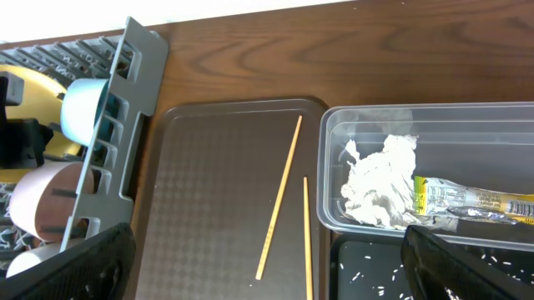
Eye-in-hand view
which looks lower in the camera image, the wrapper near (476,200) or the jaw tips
The jaw tips are lower in the camera image.
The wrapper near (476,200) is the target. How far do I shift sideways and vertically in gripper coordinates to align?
It's 23.4 centimetres to the right and 10.5 centimetres down.
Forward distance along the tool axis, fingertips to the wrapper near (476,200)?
Looks like 17.7 centimetres.
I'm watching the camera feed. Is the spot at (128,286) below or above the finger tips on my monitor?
In the picture, the spot at (128,286) is below the finger tips.
